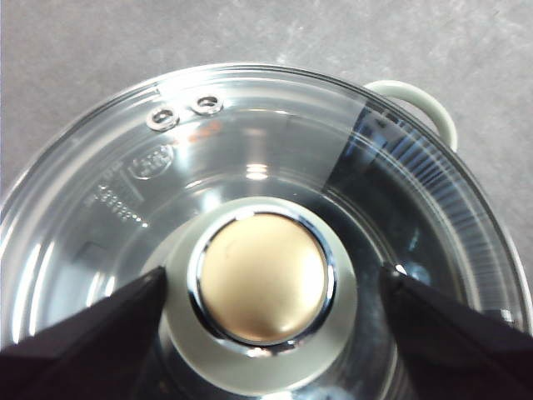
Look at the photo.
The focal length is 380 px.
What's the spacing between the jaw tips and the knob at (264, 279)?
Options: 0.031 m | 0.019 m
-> 0.019 m
